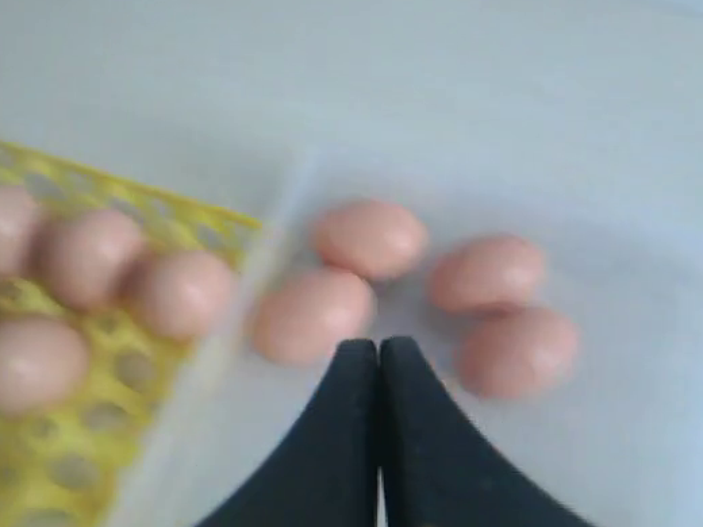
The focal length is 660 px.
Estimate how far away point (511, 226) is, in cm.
37.1
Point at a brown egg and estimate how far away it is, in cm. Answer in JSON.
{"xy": [519, 353], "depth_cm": 29.6}
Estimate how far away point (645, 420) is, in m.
0.324
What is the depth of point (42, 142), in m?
0.391
